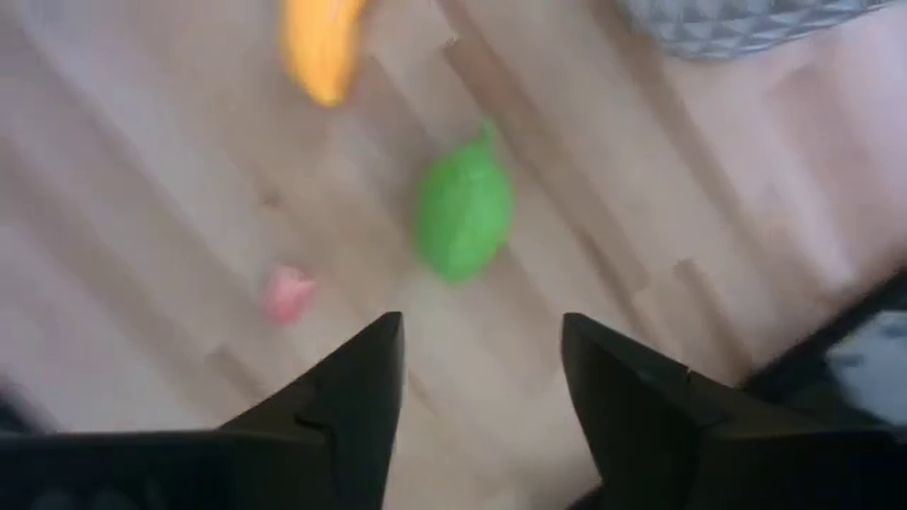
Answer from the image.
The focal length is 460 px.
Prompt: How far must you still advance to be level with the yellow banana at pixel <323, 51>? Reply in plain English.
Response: Depth-wise, along the approach, the yellow banana at pixel <323, 51> lies in front of the fingers by 139 mm.

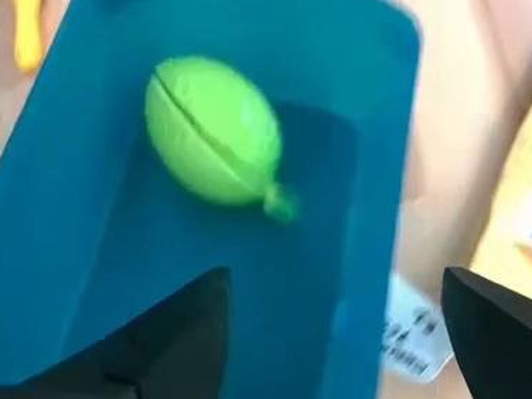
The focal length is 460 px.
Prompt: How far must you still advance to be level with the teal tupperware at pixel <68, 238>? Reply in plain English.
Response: Depth-wise, along the approach, the teal tupperware at pixel <68, 238> lies in front of the fingers by 69 mm.

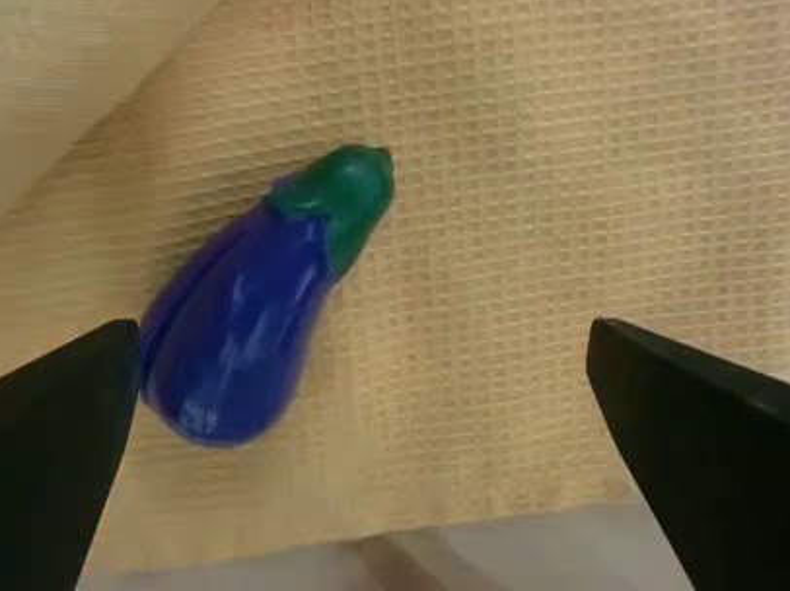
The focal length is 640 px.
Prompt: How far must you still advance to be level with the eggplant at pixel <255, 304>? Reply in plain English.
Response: Depth-wise, along the approach, the eggplant at pixel <255, 304> lies in front of the fingers by 18 mm.

